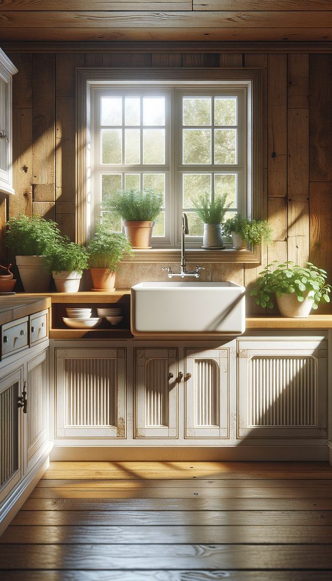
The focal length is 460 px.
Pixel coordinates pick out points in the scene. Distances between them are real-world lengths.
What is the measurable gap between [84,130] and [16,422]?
1.91 m

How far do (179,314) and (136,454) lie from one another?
917 mm

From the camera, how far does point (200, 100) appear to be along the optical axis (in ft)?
10.7

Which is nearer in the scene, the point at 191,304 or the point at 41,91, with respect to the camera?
the point at 191,304

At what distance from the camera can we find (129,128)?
326 cm

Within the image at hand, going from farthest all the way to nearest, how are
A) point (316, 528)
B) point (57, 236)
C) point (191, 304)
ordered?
point (57, 236), point (191, 304), point (316, 528)

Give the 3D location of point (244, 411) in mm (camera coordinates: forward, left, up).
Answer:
(2682, -458, -706)

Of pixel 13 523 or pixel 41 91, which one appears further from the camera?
pixel 41 91

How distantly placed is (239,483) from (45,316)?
4.56ft

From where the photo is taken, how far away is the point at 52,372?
2666 millimetres

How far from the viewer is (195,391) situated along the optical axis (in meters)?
2.68

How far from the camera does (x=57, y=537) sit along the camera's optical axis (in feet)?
6.35

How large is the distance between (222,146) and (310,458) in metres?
2.13

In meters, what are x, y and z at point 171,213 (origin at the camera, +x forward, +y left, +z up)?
(3.27, -0.04, 0.55)

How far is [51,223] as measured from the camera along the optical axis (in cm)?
297

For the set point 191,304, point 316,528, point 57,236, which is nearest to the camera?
point 316,528

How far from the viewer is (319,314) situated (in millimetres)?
3053

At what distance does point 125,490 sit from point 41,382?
728mm

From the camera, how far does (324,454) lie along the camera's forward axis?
2.72 m

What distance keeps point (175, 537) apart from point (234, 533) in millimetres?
253

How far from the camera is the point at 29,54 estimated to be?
119 inches

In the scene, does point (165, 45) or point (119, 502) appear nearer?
point (119, 502)

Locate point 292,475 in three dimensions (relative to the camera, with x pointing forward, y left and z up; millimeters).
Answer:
(2545, -697, -1020)
